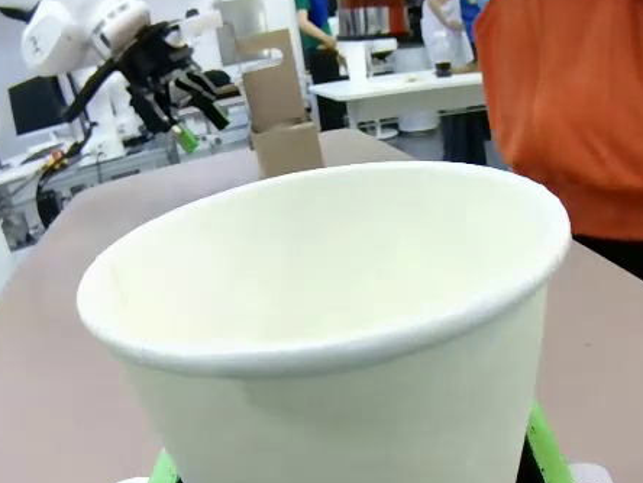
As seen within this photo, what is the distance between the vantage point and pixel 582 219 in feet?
1.57

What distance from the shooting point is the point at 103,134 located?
220.4cm

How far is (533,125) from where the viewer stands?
0.47 meters

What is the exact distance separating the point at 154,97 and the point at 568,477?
0.65 metres

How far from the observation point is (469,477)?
0.08m

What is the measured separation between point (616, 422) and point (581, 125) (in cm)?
28.9

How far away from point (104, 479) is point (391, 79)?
6.728ft

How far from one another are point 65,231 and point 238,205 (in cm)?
74.4

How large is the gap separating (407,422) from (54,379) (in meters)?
0.39

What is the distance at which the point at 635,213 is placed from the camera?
0.44 metres

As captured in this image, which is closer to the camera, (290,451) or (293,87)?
(290,451)

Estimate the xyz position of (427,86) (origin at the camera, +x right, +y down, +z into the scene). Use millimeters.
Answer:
(371, -548, 1780)

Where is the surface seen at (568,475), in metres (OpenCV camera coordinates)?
(0.052, 0.048, 0.094)

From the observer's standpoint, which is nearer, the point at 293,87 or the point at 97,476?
the point at 97,476

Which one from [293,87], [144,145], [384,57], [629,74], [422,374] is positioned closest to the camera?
[422,374]

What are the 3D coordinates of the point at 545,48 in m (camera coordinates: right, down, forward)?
(0.208, -0.184, 0.443)

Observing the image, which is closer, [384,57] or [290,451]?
[290,451]

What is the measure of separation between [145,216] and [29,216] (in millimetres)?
1975

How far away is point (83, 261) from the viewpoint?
619 millimetres

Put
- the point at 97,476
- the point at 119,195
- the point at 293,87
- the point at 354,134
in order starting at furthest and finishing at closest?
the point at 354,134
the point at 119,195
the point at 293,87
the point at 97,476

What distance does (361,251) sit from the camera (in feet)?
0.44

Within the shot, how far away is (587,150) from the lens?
1.416 ft

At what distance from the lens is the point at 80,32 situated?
2.045 feet
